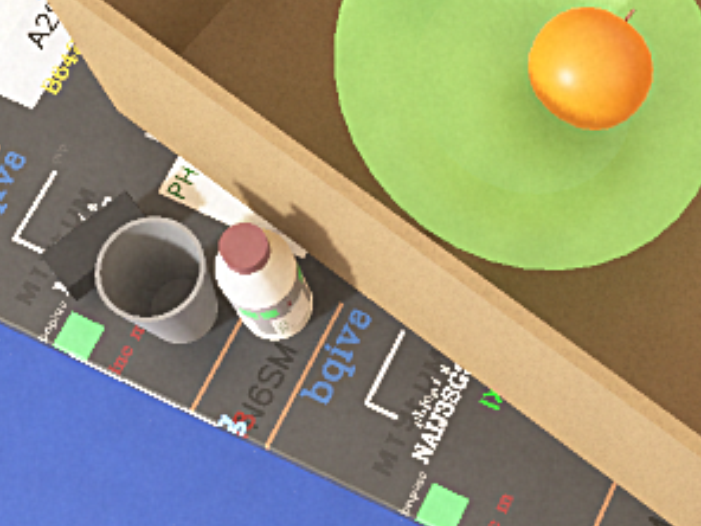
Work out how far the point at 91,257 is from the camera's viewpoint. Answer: 102 cm.
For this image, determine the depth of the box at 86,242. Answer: 102 cm.
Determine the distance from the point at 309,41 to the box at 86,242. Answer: 22 cm.
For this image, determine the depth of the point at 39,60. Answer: 110 cm.
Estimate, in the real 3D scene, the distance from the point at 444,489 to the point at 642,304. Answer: 19 cm.
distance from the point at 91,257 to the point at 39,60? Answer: 18 cm.
